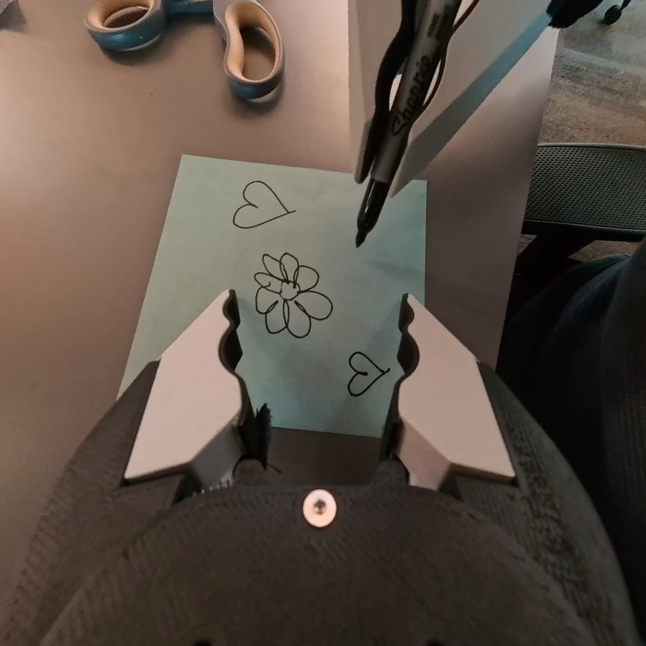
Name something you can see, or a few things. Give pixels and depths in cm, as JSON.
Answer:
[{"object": "flower drawing", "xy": [292, 300], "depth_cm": 15.2}, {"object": "person", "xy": [576, 349], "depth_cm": 19.6}, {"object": "light-blue square paper sheet", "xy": [384, 286], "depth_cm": 15.6}, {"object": "brown worktop", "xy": [87, 174], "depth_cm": 16.6}]

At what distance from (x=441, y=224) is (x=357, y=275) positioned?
6.3 centimetres

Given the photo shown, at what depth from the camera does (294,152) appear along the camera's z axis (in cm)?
17.5

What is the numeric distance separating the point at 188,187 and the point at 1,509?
18.5 centimetres

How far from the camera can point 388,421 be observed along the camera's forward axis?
0.13 meters

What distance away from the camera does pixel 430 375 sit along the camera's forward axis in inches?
3.33

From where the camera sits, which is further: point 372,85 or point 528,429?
point 372,85

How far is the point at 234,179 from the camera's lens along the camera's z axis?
6.65 inches

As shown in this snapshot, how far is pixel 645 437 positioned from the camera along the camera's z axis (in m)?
0.14

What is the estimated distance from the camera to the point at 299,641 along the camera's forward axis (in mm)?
37

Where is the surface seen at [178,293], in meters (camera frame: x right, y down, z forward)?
(-0.080, -0.016, 0.151)

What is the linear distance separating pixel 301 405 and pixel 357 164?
0.384 feet

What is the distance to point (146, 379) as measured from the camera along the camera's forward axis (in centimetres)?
8.2

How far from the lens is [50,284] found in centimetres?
14.9

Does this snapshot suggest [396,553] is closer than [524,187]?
Yes

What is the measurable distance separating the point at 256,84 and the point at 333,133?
5.6cm

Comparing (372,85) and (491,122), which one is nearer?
(372,85)

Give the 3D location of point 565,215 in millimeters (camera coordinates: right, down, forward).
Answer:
(212, -94, 236)
